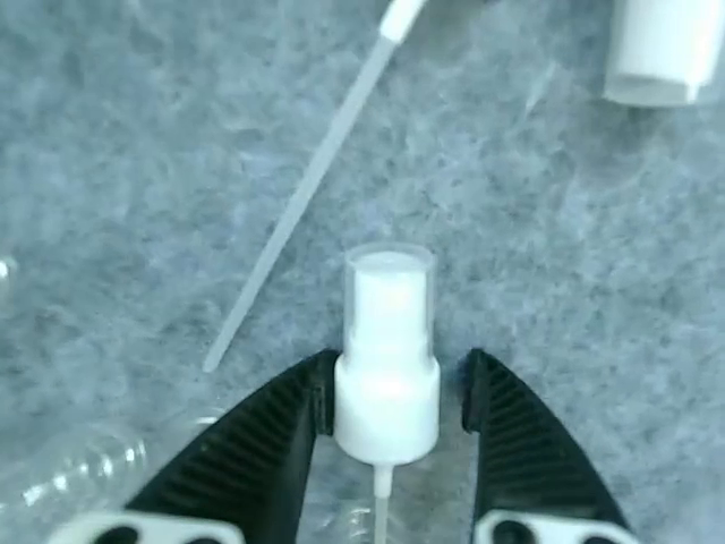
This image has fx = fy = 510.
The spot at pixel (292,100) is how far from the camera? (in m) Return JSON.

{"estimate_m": 0.093}

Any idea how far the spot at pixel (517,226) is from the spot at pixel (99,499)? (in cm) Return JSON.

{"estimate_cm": 13.0}

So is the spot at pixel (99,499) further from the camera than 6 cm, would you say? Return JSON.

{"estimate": true}

